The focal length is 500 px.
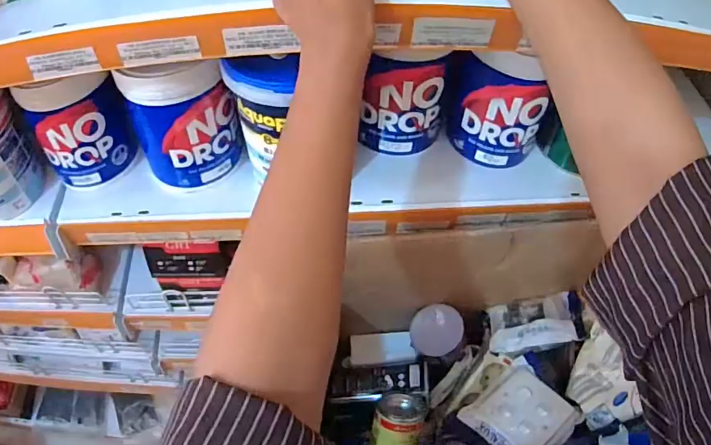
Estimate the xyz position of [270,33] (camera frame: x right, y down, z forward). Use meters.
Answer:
(-0.054, -0.126, 0.313)

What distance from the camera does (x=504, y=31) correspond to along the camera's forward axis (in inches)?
12.41

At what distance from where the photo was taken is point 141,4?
0.314 meters

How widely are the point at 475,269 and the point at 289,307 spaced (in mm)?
357

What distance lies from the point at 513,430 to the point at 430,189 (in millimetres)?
267

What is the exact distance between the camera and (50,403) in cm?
117.0

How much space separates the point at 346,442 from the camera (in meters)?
0.565

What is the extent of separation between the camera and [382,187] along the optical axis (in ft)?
1.651

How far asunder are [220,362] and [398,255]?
0.303 m

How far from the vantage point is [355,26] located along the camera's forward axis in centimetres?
25.2

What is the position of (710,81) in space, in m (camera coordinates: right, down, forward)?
(0.594, -0.223, 0.644)

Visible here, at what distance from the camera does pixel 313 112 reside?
0.801ft

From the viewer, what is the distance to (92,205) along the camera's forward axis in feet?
1.545

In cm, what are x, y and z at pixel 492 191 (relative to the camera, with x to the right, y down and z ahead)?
(14.0, -3.1, 49.7)

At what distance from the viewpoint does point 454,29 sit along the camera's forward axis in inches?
12.47
